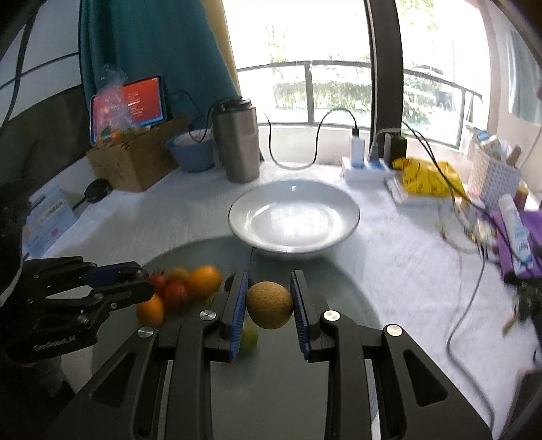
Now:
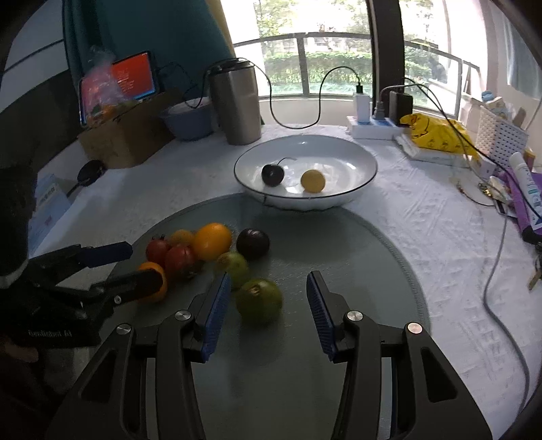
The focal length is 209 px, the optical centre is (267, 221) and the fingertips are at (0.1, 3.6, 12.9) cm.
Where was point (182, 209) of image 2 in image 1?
[181, 244]
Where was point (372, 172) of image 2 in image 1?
[354, 223]
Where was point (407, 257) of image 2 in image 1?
[375, 306]
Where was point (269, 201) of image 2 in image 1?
[257, 250]
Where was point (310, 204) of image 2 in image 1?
[292, 254]
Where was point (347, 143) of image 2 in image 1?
[335, 191]
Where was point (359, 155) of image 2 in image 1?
[344, 204]
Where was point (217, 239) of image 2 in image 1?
[209, 280]
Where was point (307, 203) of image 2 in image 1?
[289, 254]
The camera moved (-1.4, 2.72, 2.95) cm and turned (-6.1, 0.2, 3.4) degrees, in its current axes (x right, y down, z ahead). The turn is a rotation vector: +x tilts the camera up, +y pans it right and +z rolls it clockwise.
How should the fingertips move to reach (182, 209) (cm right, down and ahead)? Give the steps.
Match in image 1: (181, 244)
Lens distortion: too large to triangulate
Depth ~ 25.9 cm
Right of the camera ~ -11.2 cm
Down from the camera ~ -1.6 cm
Offset = (right, down, depth) - fingertips = (-11.2, -1.6, 25.9) - (0.1, 3.6, 12.9) = (-11.3, -5.2, 13.0) cm
Between the fingers? no
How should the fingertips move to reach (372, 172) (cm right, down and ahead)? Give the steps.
Match in image 1: (354, 223)
Lens distortion: too large to triangulate
Depth ~ 20.7 cm
Right of the camera ~ 11.7 cm
Down from the camera ~ -5.4 cm
Offset = (right, down, depth) - fingertips = (11.7, -5.4, 20.7) - (0.1, 3.6, 12.9) = (11.6, -9.0, 7.8) cm
Between the fingers? no
